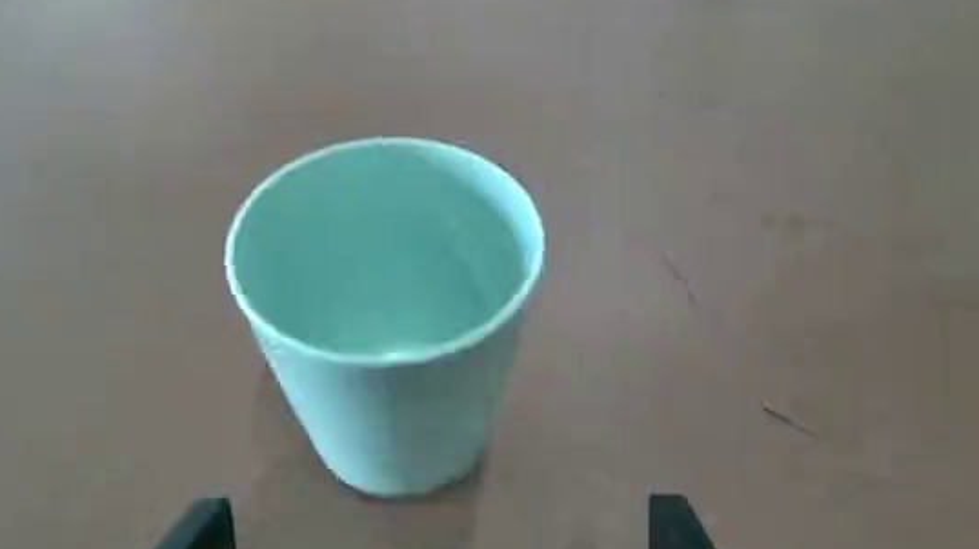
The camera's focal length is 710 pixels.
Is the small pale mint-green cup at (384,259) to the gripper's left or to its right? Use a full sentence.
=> Compared with the jaws, the small pale mint-green cup at (384,259) is off to the left.
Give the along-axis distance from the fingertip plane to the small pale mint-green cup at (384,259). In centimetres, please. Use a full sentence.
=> Counting only the direction the gripper points, the small pale mint-green cup at (384,259) is ahead of the jaw tips by 7cm.
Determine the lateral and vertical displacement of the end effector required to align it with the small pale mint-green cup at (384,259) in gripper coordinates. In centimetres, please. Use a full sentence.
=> The sideways and vertical offset from the gripper's axis to the small pale mint-green cup at (384,259) is 2cm left and 5cm up.
